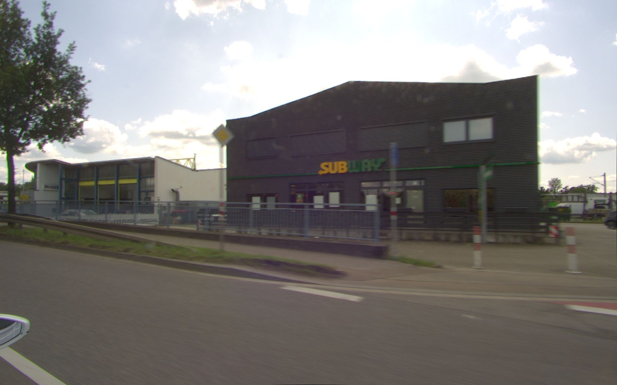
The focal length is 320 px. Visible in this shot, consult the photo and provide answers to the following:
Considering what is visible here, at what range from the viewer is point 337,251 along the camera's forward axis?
28.6ft

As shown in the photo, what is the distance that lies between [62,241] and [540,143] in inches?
757

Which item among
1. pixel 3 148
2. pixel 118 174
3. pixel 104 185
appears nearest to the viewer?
pixel 3 148

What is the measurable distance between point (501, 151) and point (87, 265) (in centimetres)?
1686

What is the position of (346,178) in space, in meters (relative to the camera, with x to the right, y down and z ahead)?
(2.18, -1.09, 18.41)

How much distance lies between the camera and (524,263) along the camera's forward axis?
865cm

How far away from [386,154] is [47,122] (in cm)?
1616

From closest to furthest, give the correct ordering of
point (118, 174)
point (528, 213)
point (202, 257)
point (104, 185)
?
point (202, 257) < point (528, 213) < point (118, 174) < point (104, 185)

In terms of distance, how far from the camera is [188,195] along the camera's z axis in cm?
3400

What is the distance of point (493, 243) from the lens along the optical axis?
1281cm

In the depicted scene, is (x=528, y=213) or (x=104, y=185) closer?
(x=528, y=213)

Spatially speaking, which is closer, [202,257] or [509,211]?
[202,257]

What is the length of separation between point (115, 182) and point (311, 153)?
968 inches

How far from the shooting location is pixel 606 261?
28.7 feet

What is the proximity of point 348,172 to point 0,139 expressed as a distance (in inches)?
622

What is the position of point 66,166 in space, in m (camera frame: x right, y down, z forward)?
(-27.56, -3.49, 35.87)

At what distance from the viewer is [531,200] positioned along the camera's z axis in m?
14.8

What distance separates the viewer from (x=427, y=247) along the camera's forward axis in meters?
11.9

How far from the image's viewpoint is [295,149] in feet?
65.0

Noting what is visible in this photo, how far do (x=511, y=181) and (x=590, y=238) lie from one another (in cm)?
417

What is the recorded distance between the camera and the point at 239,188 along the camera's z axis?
21.4m

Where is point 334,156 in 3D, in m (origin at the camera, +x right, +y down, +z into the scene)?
(1.53, -2.38, 18.72)

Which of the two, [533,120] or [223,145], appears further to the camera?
[533,120]
